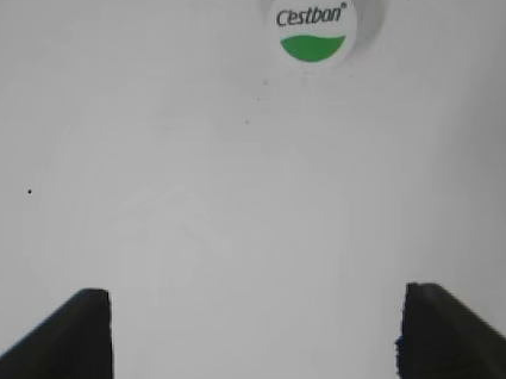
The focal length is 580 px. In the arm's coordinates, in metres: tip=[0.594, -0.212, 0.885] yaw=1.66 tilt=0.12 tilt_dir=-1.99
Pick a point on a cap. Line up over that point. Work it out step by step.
Cap: pixel (313, 19)
Going straight down, the gripper lands at: (282, 175)
Offset right in the picture ~ 0.010 m
Offset up in the picture ~ 0.056 m
Picture right, in the arm's axes = (cos(yaw), sin(yaw)) = (cos(1.66), sin(1.66)) = (-0.089, 0.996)
Picture up, in the arm's axes = (-sin(yaw), cos(yaw)) = (-0.996, -0.089)
Move = offset right * picture right + offset up * picture up = 0.010 * (-0.089, 0.996) + 0.056 * (-0.996, -0.089) = (-0.057, 0.005) m
New position = tip + move = (0.594, -0.212) + (-0.057, 0.005) = (0.537, -0.207) m
Distance to move = sqrt((-0.057)**2 + 0.005**2) = 0.057 m
Lined up before the move (within 0.02 m)? 0.057 >= 0.02, so no
